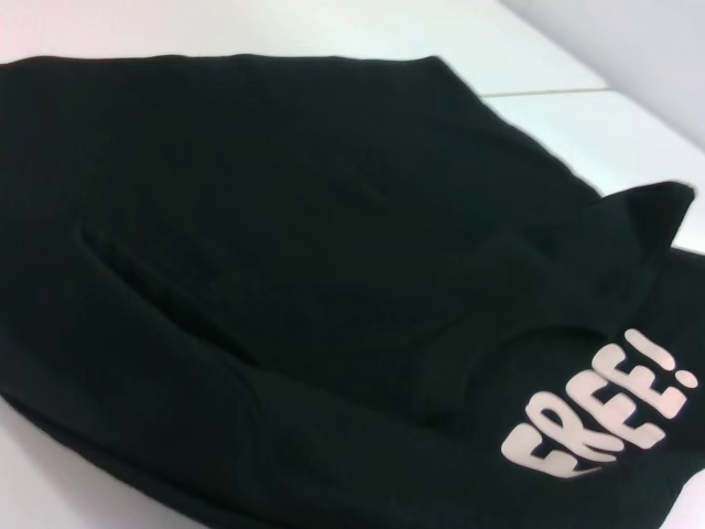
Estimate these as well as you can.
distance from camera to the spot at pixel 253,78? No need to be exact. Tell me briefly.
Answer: In this image, the depth of the spot at pixel 253,78 is roughly 47 centimetres.
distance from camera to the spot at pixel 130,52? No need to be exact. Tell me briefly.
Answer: In this image, the depth of the spot at pixel 130,52 is roughly 46 centimetres.
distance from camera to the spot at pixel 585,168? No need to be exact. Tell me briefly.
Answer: In this image, the depth of the spot at pixel 585,168 is roughly 64 centimetres.
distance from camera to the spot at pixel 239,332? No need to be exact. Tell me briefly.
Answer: In this image, the depth of the spot at pixel 239,332 is roughly 31 centimetres.
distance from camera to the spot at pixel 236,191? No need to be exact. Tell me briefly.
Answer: In this image, the depth of the spot at pixel 236,191 is roughly 38 centimetres.
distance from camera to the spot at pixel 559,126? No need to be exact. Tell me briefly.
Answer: In this image, the depth of the spot at pixel 559,126 is roughly 70 centimetres.
